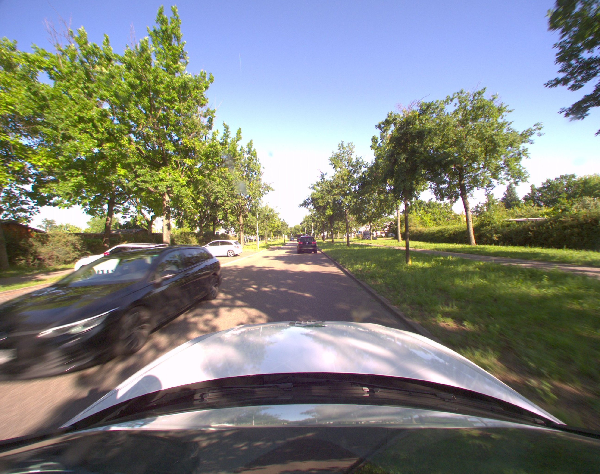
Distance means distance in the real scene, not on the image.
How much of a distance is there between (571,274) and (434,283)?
3241mm

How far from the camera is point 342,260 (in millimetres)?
11950

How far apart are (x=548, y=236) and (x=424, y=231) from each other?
59.2ft

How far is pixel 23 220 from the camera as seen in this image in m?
15.2

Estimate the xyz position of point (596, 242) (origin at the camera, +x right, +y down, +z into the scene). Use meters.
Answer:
(16.09, 0.37, 12.36)

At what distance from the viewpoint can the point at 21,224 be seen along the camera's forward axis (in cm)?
1405

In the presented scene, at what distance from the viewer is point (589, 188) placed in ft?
166

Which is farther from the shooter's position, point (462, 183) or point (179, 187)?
point (462, 183)

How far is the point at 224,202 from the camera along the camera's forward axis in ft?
94.8

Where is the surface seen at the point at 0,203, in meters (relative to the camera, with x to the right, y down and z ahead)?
(-15.83, -1.67, 11.70)

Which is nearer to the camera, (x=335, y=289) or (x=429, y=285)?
(x=429, y=285)

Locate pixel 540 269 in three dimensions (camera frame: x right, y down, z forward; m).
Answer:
(6.68, 0.95, 6.35)

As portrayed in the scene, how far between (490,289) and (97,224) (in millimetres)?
92859

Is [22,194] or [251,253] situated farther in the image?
[251,253]

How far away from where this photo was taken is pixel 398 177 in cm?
909

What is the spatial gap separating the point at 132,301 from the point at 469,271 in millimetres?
7904

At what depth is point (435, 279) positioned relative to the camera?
619 centimetres

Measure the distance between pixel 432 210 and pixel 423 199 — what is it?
10.3 m

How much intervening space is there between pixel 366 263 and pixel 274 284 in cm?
457

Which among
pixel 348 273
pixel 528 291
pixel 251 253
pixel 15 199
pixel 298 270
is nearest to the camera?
pixel 528 291

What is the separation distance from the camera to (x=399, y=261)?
1013cm

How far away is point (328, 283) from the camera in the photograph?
7.33 meters

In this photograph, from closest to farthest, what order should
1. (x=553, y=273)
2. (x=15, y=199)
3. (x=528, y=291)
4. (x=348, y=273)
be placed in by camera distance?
(x=528, y=291), (x=553, y=273), (x=348, y=273), (x=15, y=199)
